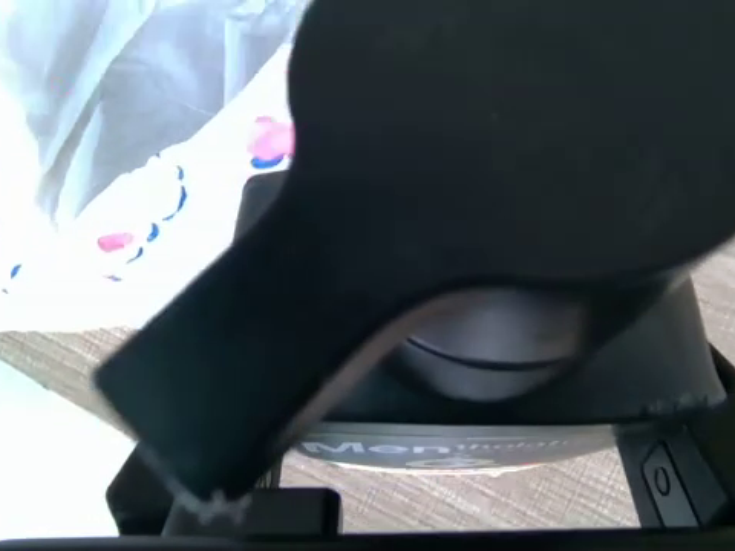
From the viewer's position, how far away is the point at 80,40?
0.938 feet

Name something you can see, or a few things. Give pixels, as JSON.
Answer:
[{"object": "bag", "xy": [103, 182]}]

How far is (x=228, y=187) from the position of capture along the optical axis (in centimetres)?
20.6

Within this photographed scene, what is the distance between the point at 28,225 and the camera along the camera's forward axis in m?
0.256

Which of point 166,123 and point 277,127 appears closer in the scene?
point 277,127

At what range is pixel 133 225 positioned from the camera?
0.213m

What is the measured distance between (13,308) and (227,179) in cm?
11.6

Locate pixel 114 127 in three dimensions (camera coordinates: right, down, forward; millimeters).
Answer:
(-142, -83, 287)

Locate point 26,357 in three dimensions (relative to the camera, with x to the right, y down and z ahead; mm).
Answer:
(-203, 49, 306)

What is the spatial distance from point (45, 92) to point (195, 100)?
0.293ft

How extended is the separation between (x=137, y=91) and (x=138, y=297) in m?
0.126

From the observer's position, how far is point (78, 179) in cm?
28.3

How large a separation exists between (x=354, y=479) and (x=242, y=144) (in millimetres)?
165

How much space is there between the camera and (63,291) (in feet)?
0.751

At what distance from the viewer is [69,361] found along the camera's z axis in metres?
0.296

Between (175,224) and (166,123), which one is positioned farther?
(166,123)

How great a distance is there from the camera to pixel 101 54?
28.8cm
